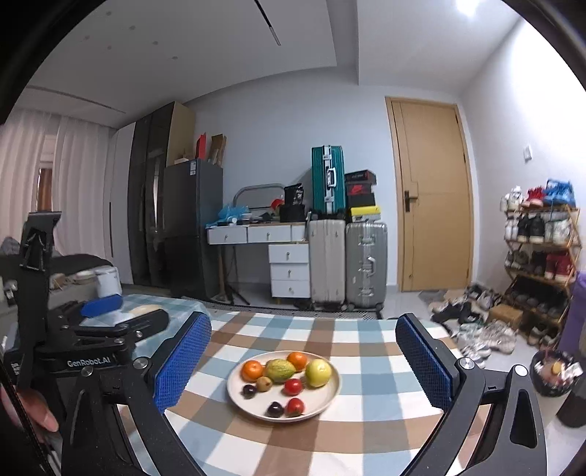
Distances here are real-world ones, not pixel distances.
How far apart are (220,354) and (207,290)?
184.9 cm

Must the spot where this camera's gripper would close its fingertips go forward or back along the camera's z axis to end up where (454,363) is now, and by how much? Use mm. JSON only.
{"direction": "back", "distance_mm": 66}

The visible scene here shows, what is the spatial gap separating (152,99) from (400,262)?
3705 mm

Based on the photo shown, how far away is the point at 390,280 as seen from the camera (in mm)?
2292

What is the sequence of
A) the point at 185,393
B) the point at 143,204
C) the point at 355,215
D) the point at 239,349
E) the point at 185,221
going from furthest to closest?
1. the point at 143,204
2. the point at 185,221
3. the point at 355,215
4. the point at 239,349
5. the point at 185,393

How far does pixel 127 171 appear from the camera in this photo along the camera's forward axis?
7.299ft

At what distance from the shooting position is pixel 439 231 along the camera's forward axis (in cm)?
211.8

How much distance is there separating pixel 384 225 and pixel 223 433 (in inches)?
69.18

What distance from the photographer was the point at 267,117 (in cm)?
226.9

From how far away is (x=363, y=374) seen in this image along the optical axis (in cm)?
38.6

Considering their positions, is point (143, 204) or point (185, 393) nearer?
point (185, 393)

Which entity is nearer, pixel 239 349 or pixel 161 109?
pixel 239 349

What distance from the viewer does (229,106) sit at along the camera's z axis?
232.4cm

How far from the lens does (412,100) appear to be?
1.932 metres

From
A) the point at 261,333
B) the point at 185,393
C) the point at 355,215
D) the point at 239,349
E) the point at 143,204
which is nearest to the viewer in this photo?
the point at 185,393

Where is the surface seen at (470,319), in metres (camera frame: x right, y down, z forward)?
(1.170, 0.461, 1.210)

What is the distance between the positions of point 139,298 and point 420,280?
100.34 inches

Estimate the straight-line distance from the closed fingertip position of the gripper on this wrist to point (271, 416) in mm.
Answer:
260

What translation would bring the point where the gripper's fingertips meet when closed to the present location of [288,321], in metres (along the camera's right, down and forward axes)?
(-0.049, 0.169, 0.531)

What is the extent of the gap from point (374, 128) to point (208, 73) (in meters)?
2.022

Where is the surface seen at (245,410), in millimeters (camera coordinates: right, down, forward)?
(-86, 233, 265)

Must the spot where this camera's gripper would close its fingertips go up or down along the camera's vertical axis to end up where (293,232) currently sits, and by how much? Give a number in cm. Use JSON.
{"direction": "up", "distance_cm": 21.4}

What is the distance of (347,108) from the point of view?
210.2 cm

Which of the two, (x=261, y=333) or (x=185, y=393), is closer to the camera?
(x=185, y=393)

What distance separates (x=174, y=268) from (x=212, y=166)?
3.903 feet

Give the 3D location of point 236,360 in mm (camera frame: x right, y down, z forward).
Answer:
(-150, 237, 445)

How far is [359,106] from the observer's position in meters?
2.074
